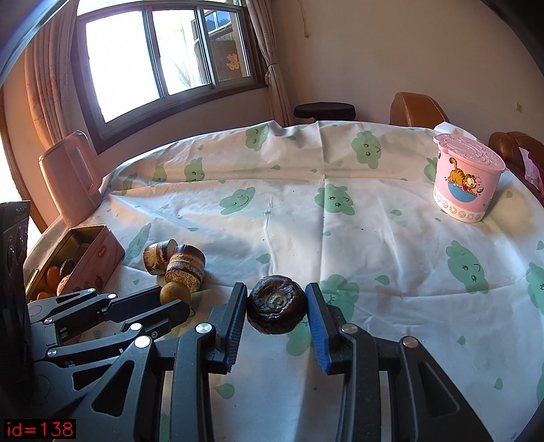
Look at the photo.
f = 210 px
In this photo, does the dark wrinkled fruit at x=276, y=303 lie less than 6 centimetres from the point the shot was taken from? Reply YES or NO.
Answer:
NO
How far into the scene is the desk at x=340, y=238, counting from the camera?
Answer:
18.5 centimetres
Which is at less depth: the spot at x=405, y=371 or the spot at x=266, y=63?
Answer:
the spot at x=405, y=371
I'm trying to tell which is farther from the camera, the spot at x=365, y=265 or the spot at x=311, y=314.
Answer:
the spot at x=365, y=265
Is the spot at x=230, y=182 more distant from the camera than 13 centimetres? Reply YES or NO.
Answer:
YES
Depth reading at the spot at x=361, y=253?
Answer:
16.9 centimetres
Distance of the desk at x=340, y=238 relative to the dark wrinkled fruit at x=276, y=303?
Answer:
10.2 centimetres
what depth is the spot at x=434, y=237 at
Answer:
16.8 centimetres
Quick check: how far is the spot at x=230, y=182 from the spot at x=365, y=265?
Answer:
22.8 centimetres
